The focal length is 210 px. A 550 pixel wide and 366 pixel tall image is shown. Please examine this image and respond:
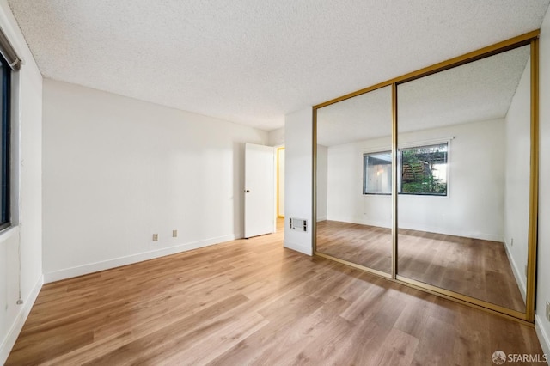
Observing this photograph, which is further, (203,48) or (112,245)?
(112,245)

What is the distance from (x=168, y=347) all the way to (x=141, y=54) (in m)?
2.55

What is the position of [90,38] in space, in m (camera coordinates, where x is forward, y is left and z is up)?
(1.78, 1.60, 1.26)

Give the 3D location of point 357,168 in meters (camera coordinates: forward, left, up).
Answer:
(3.28, -1.33, 0.23)

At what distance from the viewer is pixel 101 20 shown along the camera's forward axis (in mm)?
1578

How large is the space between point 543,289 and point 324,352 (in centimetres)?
171

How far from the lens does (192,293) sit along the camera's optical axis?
2.20m

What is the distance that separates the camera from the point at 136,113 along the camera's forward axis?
3.06 metres

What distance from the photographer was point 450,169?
248 centimetres

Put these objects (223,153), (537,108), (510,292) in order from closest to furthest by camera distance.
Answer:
(537,108) < (510,292) < (223,153)

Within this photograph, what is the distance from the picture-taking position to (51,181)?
2.46m

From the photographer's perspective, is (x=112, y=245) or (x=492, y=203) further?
(x=112, y=245)

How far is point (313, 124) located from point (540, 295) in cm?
296

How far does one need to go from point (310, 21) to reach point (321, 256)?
300 cm

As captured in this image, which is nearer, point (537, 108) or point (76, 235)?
point (537, 108)

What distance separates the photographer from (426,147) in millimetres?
2586

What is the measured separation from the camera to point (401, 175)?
256 centimetres

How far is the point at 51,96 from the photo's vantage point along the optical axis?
2.48 m

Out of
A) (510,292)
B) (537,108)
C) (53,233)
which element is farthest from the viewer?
(53,233)

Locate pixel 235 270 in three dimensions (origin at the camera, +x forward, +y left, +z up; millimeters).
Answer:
(2770, 540, -1178)

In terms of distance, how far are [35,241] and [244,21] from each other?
9.89 feet

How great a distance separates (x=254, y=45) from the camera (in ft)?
6.16

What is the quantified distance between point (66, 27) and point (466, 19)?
3.14 m
